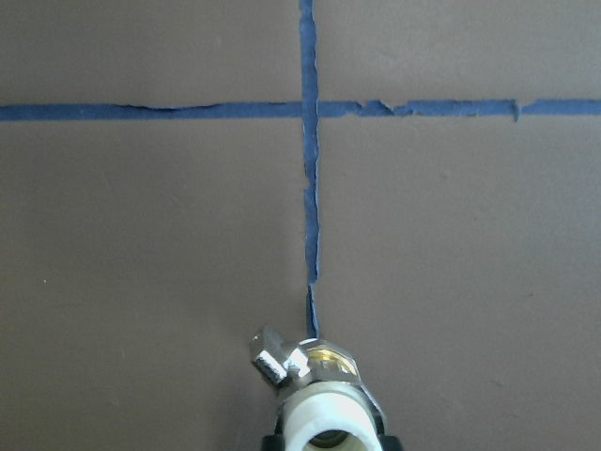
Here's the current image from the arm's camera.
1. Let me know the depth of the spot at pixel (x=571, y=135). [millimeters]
Its depth is about 266 mm.
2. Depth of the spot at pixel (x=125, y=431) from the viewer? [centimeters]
25.1 cm or so.
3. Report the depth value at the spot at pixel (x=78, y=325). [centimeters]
It's 25.4 cm away.
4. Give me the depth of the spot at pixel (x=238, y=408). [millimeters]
The depth is 253 mm.
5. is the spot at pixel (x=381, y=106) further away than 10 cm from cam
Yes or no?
yes
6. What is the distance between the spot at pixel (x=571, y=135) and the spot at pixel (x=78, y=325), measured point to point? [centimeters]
Looks like 31.6 cm.
